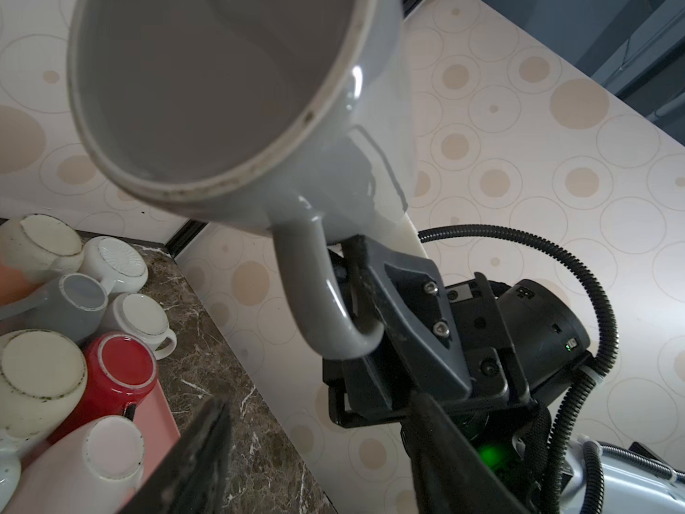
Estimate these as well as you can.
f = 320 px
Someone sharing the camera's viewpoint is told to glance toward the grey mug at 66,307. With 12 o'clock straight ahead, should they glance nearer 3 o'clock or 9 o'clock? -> 9 o'clock
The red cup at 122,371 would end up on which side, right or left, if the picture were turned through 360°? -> Left
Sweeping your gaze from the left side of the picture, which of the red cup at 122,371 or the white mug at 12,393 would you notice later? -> The red cup
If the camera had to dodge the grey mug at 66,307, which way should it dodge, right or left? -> Right
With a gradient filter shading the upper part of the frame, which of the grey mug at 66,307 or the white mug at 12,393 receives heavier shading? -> The grey mug
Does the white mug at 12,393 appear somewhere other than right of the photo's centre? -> Yes
